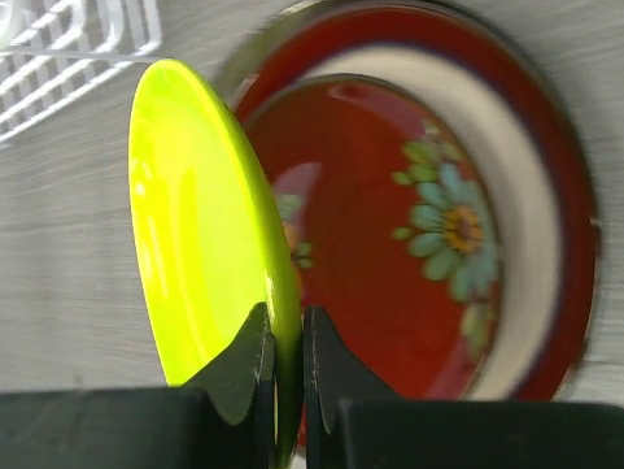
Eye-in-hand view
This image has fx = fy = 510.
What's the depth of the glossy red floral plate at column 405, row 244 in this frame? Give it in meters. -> Looks like 0.201 meters.
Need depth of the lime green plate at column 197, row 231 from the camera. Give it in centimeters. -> Estimated at 19.4 centimeters.
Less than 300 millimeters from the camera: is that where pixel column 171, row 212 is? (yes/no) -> yes
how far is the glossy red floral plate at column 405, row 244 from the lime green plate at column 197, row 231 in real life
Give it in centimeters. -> approx 8.1 centimeters
